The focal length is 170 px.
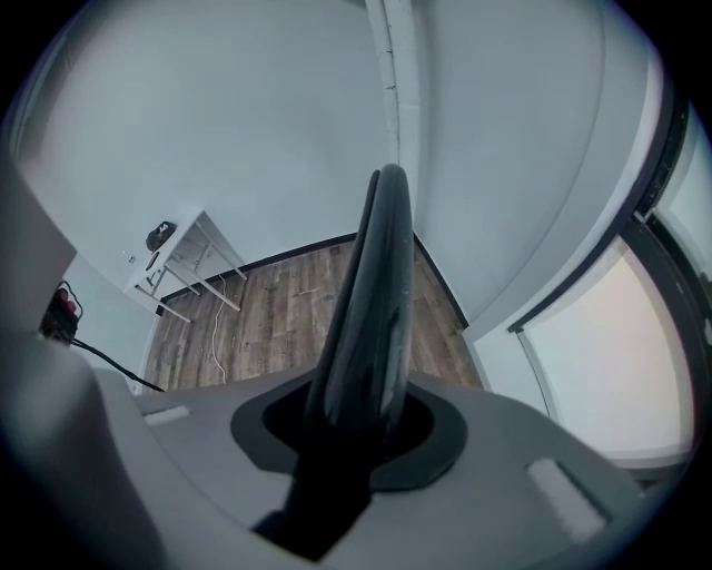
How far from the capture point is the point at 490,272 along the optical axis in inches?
25.49

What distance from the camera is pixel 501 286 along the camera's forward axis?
0.59 metres

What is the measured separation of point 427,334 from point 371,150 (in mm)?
1320

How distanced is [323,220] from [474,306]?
4.293 feet

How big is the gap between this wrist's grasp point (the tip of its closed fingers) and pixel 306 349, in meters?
1.11

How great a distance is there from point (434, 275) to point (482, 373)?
2.536 feet

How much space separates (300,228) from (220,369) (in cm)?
140.3

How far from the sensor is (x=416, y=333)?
1.04 m

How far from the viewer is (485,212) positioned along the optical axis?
57.4 cm

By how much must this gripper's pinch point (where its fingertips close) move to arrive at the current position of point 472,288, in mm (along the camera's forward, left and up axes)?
(712, -673, 17)

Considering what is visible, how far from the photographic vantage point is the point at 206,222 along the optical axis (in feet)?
3.79

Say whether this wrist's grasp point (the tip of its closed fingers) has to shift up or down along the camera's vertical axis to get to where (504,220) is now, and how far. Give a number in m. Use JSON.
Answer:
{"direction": "up", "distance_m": 0.287}

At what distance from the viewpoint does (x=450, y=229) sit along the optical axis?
0.89m

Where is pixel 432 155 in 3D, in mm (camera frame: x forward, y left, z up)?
(766, -452, 721)

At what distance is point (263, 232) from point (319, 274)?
2.146ft

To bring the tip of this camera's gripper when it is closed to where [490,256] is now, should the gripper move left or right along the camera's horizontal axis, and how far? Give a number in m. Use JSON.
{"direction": "right", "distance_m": 0.624}

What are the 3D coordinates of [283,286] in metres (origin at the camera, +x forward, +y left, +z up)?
(1.467, 0.632, -0.039)

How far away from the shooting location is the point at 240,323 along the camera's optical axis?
1.32m

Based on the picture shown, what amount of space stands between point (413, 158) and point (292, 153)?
0.81 meters

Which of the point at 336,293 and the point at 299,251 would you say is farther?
the point at 299,251

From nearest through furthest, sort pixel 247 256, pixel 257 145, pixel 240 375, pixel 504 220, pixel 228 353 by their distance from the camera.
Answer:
pixel 504 220
pixel 257 145
pixel 240 375
pixel 228 353
pixel 247 256

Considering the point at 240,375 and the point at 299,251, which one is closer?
the point at 240,375

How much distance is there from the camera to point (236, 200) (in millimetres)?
1107

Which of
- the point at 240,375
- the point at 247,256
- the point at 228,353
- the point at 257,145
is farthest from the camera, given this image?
the point at 247,256

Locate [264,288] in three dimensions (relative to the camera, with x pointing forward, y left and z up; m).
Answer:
(1.505, 0.848, -0.063)

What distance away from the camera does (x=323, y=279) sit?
1.42 meters

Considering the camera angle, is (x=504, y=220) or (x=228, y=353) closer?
(x=504, y=220)
